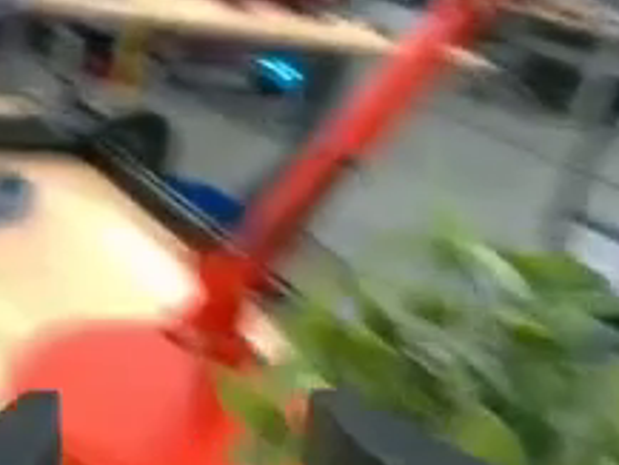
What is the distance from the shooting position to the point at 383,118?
442mm

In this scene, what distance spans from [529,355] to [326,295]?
60 mm

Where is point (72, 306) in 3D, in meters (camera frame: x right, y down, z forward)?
(-0.138, 0.043, 0.523)

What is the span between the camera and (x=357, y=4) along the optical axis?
12.894 feet

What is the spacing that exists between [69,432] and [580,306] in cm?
20.1

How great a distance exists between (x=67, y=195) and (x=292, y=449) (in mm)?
481

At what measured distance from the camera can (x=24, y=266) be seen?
1.817 ft

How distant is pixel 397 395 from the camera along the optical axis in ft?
0.88

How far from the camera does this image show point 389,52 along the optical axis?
2.91 meters

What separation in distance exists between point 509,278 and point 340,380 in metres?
0.05

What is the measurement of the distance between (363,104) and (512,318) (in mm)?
209

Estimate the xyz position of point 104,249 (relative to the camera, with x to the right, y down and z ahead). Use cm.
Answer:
(-13.9, 1.1, 61.4)

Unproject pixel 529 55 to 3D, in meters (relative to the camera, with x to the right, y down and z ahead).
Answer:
(1.368, -1.149, 6.545)

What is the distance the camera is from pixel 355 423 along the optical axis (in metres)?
0.10

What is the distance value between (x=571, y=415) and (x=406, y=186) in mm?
3968

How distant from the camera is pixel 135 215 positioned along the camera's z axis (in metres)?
0.70

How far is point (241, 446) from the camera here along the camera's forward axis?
28.1 cm

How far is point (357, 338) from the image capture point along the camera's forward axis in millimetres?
274
